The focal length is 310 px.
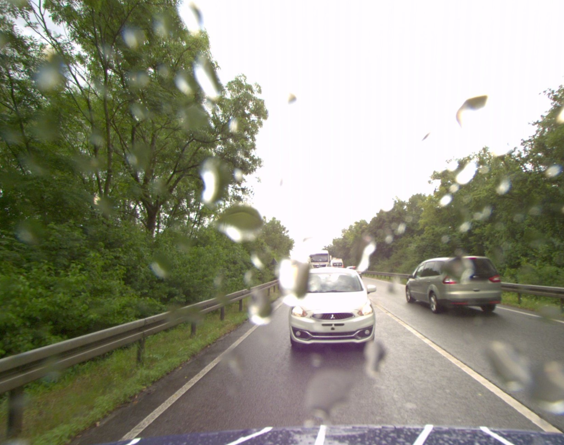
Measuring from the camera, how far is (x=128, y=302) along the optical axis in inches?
285

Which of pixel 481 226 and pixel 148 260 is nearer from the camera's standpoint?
pixel 148 260

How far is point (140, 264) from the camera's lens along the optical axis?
9095 millimetres

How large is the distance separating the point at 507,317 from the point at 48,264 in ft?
34.8

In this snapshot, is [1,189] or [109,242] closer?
[109,242]

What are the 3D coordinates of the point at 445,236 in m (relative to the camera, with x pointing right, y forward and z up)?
(13.94, 24.95, -1.10)

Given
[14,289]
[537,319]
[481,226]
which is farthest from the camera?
[481,226]

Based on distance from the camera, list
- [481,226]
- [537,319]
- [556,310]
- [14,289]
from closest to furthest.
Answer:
[14,289] → [537,319] → [556,310] → [481,226]

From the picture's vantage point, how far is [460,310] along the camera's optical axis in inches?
274

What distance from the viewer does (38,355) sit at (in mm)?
5049

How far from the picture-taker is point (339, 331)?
17.5 feet

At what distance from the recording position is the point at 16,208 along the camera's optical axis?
31.9ft

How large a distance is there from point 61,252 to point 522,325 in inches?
440

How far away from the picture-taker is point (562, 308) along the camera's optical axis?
7.66 m

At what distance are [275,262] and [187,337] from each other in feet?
81.3

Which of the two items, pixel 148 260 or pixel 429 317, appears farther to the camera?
pixel 148 260

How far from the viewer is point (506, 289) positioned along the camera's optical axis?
6651mm

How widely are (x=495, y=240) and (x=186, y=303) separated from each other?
1746cm

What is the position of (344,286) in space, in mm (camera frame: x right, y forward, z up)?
(1610, 7626, -1628)

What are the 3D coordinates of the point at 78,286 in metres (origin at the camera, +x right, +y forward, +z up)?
(-3.40, 5.75, -1.14)

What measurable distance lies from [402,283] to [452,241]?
19.0ft

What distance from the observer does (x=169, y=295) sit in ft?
30.4

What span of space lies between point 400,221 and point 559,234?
35.1 metres
